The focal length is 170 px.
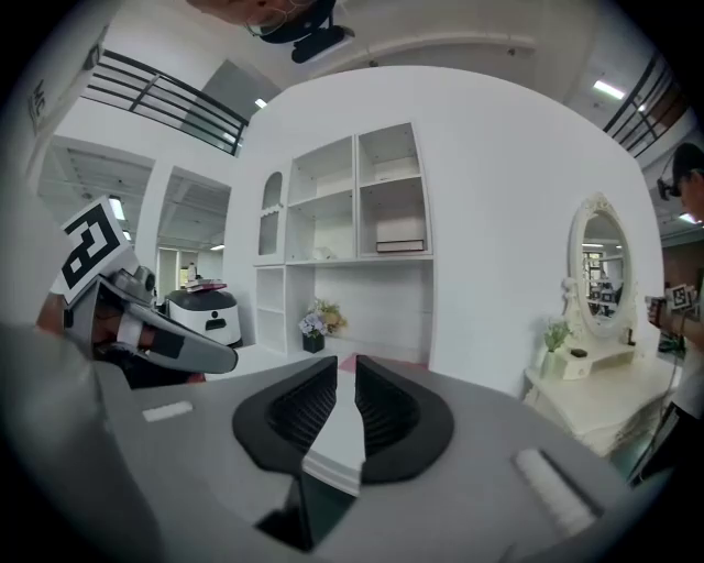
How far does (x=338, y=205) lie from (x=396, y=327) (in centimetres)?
70.3

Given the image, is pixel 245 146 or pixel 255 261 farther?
pixel 245 146

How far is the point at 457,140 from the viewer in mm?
542

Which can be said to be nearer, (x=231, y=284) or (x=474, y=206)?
(x=474, y=206)

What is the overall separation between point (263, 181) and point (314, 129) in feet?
2.249

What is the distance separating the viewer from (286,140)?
4.190 feet

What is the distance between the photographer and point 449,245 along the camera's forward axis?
555mm

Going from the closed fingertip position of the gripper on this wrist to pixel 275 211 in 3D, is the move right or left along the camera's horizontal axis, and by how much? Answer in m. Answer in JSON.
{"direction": "left", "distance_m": 0.422}

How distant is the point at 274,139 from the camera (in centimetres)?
137.5

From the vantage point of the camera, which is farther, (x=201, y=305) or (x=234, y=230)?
(x=234, y=230)

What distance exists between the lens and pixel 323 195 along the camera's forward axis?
2.440 feet

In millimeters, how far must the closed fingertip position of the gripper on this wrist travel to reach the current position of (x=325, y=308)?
875

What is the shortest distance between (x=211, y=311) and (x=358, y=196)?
125.8cm

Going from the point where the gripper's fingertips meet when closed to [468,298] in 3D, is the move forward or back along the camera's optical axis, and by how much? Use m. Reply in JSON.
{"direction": "forward", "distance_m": 0.419}

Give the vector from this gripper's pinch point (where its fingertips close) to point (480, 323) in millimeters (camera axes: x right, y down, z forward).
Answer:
(480, 115, 399)

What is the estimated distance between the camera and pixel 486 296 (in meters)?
0.500

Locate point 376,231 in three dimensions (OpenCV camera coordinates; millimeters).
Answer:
(141, -245, 856)

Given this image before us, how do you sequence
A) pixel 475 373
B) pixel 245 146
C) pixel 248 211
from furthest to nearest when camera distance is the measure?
pixel 245 146, pixel 248 211, pixel 475 373

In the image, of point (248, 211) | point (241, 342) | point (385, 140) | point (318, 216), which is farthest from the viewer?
point (248, 211)

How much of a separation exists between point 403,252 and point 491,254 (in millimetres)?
331

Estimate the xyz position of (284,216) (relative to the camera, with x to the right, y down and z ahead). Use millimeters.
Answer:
(-357, -336, 843)

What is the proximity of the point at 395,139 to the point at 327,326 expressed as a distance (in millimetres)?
1053

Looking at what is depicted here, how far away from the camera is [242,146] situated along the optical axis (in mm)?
1751

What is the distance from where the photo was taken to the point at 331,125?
3.394 feet

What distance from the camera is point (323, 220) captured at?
3.374 ft

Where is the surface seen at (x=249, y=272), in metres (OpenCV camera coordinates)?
(-0.948, -0.053, 1.430)

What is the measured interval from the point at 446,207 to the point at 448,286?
0.996 feet
